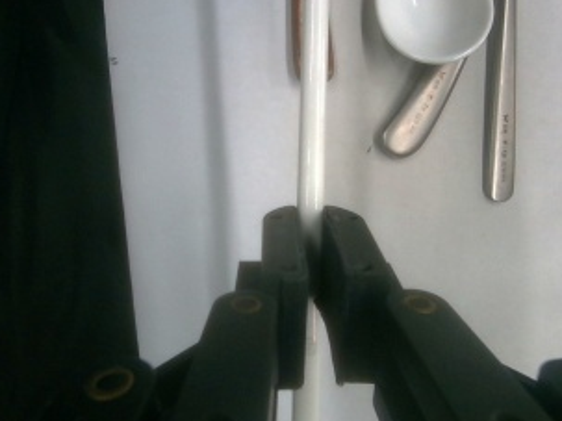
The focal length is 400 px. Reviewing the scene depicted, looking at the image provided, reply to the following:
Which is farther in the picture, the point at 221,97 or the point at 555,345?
the point at 555,345

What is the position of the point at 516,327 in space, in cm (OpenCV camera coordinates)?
(11.0, 5.5, 19.0)

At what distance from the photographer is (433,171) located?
0.178 metres

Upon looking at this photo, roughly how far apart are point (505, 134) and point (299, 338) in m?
0.152

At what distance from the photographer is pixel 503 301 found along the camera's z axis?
18.8 centimetres

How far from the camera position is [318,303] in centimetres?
9.3

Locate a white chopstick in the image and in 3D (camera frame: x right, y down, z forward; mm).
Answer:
(310, 108), at (6, -21, 83)

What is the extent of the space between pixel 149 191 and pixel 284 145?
0.057m

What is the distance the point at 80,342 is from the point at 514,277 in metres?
0.206

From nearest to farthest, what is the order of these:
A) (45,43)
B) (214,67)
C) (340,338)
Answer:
1. (340,338)
2. (214,67)
3. (45,43)

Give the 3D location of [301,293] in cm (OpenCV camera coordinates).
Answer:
(0.4, 1.6, 7.7)

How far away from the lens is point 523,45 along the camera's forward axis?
0.182 meters

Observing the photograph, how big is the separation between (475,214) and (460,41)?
0.075 metres

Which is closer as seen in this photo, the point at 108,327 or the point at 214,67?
the point at 214,67

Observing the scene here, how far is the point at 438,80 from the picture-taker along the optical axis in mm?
169

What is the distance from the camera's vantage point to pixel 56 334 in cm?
18.9

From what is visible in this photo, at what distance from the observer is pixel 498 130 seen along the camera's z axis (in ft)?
0.588

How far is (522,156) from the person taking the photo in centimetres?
18.5
